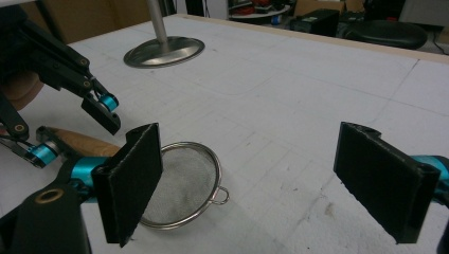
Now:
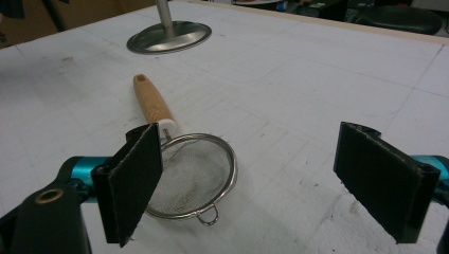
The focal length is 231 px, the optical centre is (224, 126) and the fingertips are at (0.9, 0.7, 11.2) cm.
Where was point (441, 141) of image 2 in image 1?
[411, 148]
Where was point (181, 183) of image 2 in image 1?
[171, 191]
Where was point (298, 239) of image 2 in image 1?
[276, 239]
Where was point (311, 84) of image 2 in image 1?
[296, 95]
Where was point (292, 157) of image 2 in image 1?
[275, 164]
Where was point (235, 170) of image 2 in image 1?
[221, 177]
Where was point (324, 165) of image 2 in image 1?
[304, 171]
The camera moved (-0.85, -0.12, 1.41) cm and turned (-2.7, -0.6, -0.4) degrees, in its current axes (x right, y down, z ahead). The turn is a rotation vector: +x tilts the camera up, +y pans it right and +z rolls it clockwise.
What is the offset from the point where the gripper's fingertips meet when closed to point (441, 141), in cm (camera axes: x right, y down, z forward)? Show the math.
Same point in image 1: (411, 148)
Lens distortion: small
With the camera's turn undone = (411, 148) rotated by (2.7, 0.6, 0.4) degrees = (414, 139)
Parallax in x = 414 - 441 = -27 px
Pixels from centre = 414 - 224 = 190 px
Depth = (focal length × move right - pixels from centre × move ahead) / parallax = (231 × (-0.85) - 190 × 1.41) / (-27) = (-196.35 - 267.9) / (-27) = -464.25 / (-27) = 17.2 cm
Right of the camera = (x - centre x) × depth / focal length = (441 - 224) × 17.2 / 231 = 16.2 cm
Down from the camera = (y - centre y) × depth / focal length = (141 - 126) × 17.2 / 231 = 1.1 cm
Offset = (right, down, depth) - fingertips = (16.2, 1.1, 17.2) - (0.9, 0.7, 11.2) = (15.3, 0.4, 6.0) cm
Is that point where the fingertips would close? no
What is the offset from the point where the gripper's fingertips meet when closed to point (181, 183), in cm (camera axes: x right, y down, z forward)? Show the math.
Same point in image 1: (171, 191)
Lens distortion: small
With the camera's turn undone = (171, 191) rotated by (2.7, 0.6, 0.4) degrees = (174, 179)
Parallax in x = 174 - 181 = -7 px, too small to triangulate
Depth by eye ≈ 16.6 cm
Right of the camera = (x - centre x) × depth / focal length = (181 - 224) × 16.6 / 231 = -3.1 cm
Down from the camera = (y - centre y) × depth / focal length = (183 - 126) × 16.6 / 231 = 4.1 cm
Offset = (right, down, depth) - fingertips = (-3.1, 4.1, 16.6) - (0.9, 0.7, 11.2) = (-4.0, 3.4, 5.4) cm
Is that point where the fingertips would close? no
